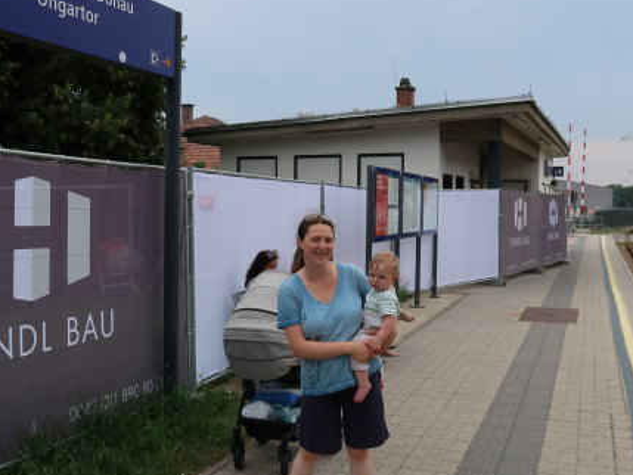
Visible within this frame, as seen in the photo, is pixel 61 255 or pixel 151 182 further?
pixel 151 182

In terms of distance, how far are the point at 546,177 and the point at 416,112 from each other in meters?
20.2

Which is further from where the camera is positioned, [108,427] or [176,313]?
[176,313]

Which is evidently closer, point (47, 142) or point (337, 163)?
point (47, 142)

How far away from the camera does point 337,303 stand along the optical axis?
3.43 metres

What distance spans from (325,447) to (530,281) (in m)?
14.8

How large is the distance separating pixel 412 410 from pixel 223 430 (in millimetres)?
1757

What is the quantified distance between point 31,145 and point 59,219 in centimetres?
1018

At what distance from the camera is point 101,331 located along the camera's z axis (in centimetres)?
491

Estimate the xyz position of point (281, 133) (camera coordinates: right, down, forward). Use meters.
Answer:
(-1.01, -2.95, 19.33)

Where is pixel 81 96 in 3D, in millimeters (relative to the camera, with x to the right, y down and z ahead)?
(-4919, -2955, 14103)

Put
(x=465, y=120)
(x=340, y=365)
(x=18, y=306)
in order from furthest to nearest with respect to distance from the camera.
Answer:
1. (x=465, y=120)
2. (x=18, y=306)
3. (x=340, y=365)

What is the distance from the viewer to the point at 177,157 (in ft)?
17.8

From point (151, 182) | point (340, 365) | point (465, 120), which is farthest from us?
point (465, 120)

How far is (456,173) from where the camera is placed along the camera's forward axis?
20219 millimetres

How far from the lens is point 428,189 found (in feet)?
40.8

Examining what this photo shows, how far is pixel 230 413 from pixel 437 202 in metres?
8.57

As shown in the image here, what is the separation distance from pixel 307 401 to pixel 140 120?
14256mm

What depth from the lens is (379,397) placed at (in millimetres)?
3515

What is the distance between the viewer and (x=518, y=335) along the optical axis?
969 centimetres

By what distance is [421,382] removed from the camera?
22.8 ft

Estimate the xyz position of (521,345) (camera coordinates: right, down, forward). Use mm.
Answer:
(2635, 1397, 8951)

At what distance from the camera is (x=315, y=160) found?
19507 millimetres
